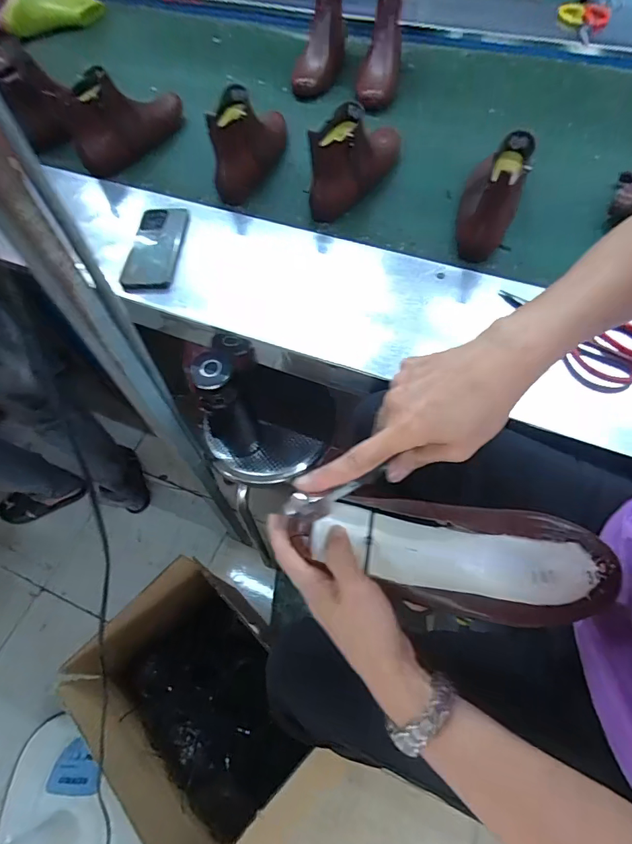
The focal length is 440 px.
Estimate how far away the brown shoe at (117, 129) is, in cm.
83.1
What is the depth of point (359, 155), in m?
0.718
